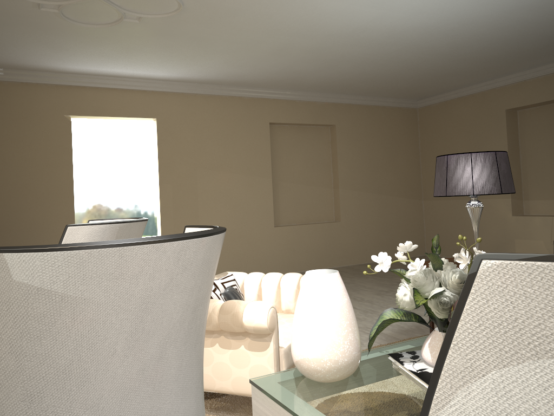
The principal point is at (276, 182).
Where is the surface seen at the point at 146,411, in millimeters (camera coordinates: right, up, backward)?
(-168, -294, -615)

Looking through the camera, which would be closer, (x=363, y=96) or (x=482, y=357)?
(x=482, y=357)

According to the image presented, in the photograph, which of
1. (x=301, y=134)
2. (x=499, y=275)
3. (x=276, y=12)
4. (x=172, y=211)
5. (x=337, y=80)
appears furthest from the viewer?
(x=301, y=134)

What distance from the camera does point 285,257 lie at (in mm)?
6127

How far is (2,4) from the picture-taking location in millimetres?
3242

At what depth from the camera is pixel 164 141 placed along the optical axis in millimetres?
5468

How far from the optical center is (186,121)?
5.61 metres

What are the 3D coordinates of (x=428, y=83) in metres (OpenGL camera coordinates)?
(1.96, 1.28, -6.20)

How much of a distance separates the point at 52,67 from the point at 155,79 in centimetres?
108

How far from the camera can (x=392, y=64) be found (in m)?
5.23

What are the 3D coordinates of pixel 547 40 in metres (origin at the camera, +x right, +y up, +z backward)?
(2.61, 1.36, -4.61)

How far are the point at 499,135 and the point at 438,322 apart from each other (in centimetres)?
509

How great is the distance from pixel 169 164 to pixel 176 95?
2.66 feet

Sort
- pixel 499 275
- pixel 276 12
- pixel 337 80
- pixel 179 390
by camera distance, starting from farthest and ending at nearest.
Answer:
pixel 337 80
pixel 276 12
pixel 179 390
pixel 499 275

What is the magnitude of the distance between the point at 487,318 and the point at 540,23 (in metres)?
4.60

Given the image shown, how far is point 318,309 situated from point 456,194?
1.51m

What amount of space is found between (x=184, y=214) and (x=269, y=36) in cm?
238

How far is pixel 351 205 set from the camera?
666cm

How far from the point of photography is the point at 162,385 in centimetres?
63

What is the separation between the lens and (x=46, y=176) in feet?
16.0

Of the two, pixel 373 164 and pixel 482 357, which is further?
pixel 373 164

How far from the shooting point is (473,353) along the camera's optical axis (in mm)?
299

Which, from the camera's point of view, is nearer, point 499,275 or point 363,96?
point 499,275
